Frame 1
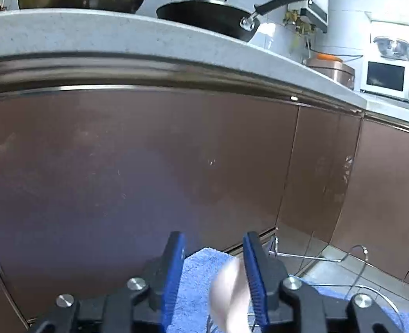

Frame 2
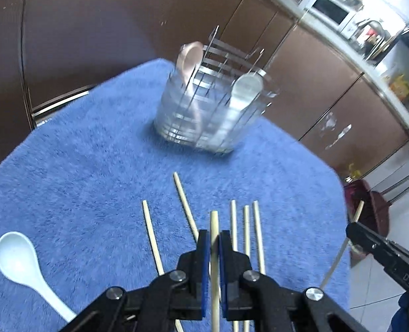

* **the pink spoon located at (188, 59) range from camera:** 9.1 in.
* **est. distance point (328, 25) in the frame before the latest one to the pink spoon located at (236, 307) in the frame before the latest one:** 70.9 in.
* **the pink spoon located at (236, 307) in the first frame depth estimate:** 4.9 in.
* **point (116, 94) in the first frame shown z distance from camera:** 9.5 in.
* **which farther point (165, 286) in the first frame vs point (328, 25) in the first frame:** Point (328, 25) in the first frame.
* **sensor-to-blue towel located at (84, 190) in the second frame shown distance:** 8.4 in.
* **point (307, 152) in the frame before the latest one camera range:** 22.2 in.
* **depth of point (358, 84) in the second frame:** 30.5 in.
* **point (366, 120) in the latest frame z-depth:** 32.7 in.
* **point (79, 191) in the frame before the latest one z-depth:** 9.6 in.
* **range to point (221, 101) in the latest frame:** 10.5 in.
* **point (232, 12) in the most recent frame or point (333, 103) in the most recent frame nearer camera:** Point (232, 12) in the most recent frame.
